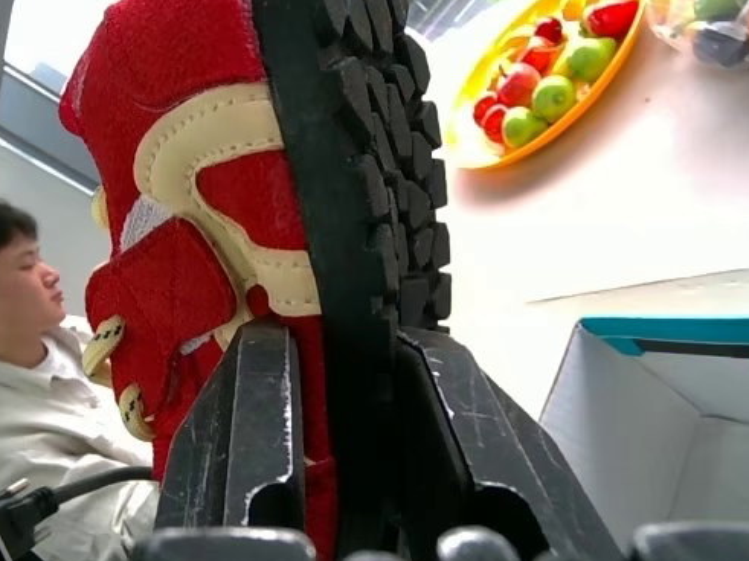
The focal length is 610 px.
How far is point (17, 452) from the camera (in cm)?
82.7
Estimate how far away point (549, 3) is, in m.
0.598
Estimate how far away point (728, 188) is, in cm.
34.3
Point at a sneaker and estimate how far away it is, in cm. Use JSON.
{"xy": [247, 108], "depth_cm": 8.3}
